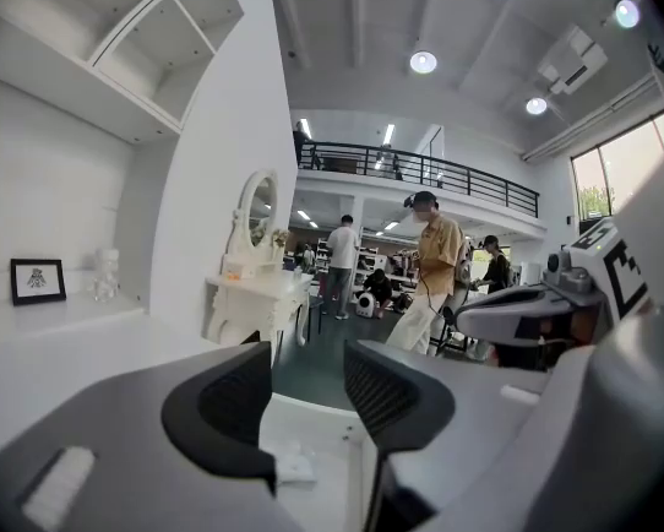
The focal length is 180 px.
What distance is there between point (x=175, y=238) and point (x=466, y=226)? Use m. Roughly is fine.
=> Approximately 6.6 m
Range to point (x=353, y=106)? Use m. Roughly is fine.
=> Approximately 3.8 m
Where along the depth axis is point (x=401, y=104), counting from the camera? Use m. Roughly is fine.
=> Approximately 3.7 m
how far is it point (x=353, y=106) to point (x=192, y=102)
Use m. Roughly is fine.
=> Approximately 5.2 m
please estimate depth for point (x=279, y=96)
Use m. Roughly is fine.
=> Approximately 1.2 m
